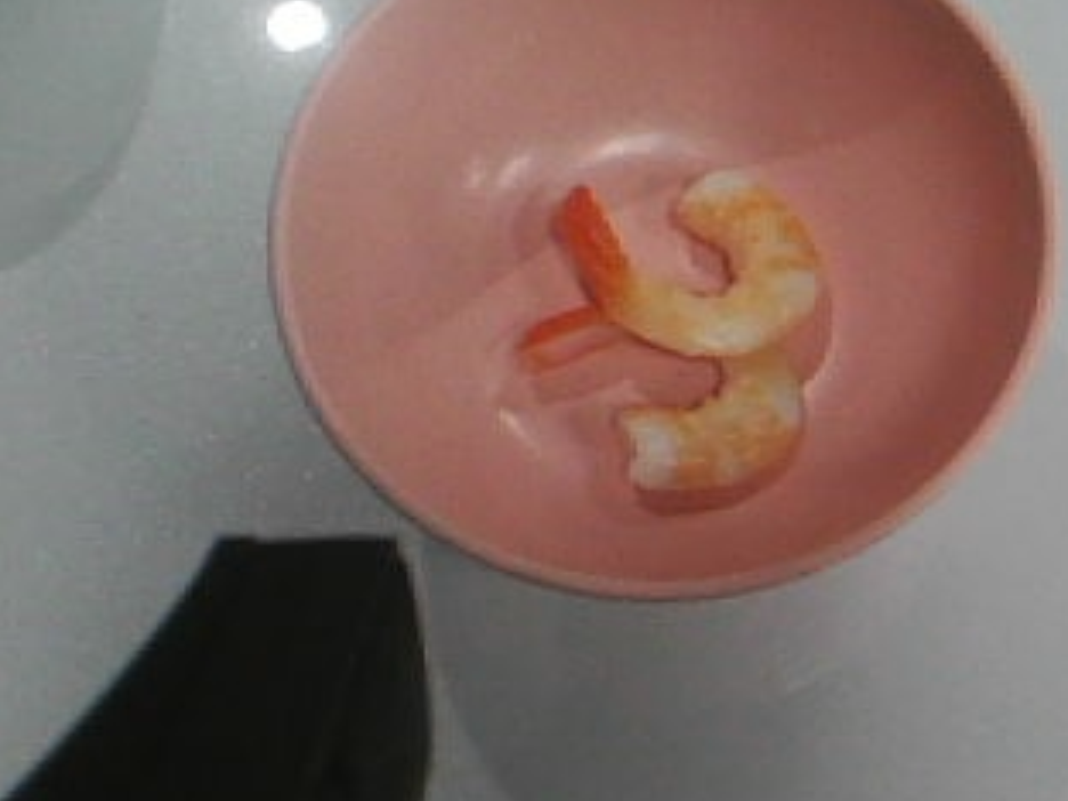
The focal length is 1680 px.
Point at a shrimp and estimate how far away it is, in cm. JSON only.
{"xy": [727, 439], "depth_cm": 31.8}
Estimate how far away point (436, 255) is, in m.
0.33
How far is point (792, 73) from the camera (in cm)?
33.5
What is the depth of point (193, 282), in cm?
34.7
